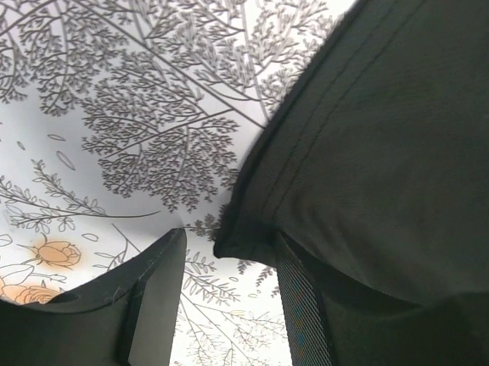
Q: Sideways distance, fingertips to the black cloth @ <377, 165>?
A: 6.0 centimetres to the right
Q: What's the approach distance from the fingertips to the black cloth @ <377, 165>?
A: 1.4 centimetres
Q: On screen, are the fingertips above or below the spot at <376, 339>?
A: above
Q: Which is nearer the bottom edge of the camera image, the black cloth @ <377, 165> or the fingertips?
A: the fingertips
